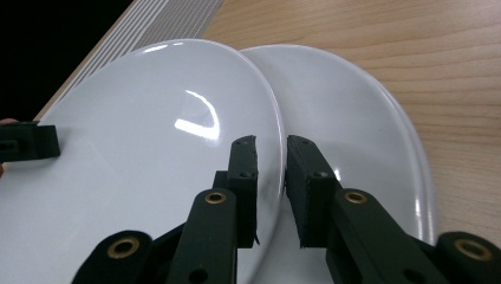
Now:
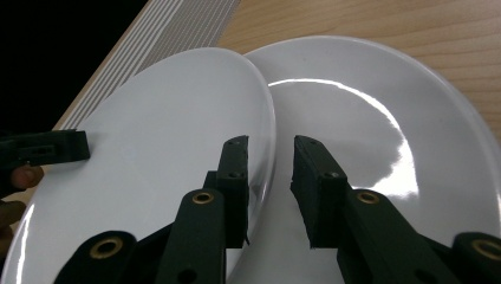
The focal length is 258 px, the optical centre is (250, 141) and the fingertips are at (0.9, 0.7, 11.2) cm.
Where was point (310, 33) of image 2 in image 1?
[281, 41]
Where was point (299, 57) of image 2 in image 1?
[266, 64]
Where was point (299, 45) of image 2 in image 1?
[266, 52]
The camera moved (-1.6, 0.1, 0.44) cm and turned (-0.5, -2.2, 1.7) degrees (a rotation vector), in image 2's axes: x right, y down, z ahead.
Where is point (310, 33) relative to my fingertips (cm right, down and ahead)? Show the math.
Match in image 1: (281, 41)
Lens distortion: small
With the camera's turn undone = (281, 41) rotated by (0.5, 2.2, -1.7) degrees = (288, 37)
Disparity in x = 288 - 310 = -22 px
Pixels from centre = 288 - 250 = 38 px
Depth = (focal length · move right - pixels from centre · move ahead) / disparity = (258 · (-1.6) - 38 · 0.44) / (-22) = (-412.8 - 16.72) / (-22) = -429.52 / (-22) = 19.5 cm
Right of the camera = (x - centre x) · depth / focal length = (310 - 250) · 19.5 / 258 = 4.5 cm
Down from the camera = (y - centre y) · depth / focal length = (33 - 141) · 19.5 / 258 = -8.2 cm
From the fingertips = (right, down, depth) - fingertips = (4.5, -8.2, 19.5) - (0.9, 0.7, 11.2) = (3.6, -8.9, 8.3) cm
Would the fingertips close on that exact spot? no
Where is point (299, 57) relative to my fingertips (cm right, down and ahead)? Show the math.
Match in image 1: (266, 64)
Lens distortion: small
With the camera's turn undone = (266, 64) rotated by (0.5, 2.2, -1.7) degrees = (274, 61)
Disparity in x = 274 - 299 = -25 px
Pixels from centre = 274 - 250 = 24 px
Depth = (focal length · move right - pixels from centre · move ahead) / disparity = (258 · (-1.6) - 24 · 0.44) / (-25) = (-412.8 - 10.56) / (-25) = -423.36 / (-25) = 16.9 cm
Right of the camera = (x - centre x) · depth / focal length = (299 - 250) · 16.9 / 258 = 3.2 cm
Down from the camera = (y - centre y) · depth / focal length = (57 - 141) · 16.9 / 258 = -5.5 cm
From the fingertips = (right, down, depth) - fingertips = (3.2, -5.5, 16.9) - (0.9, 0.7, 11.2) = (2.3, -6.2, 5.7) cm
Would the fingertips close on that exact spot? no
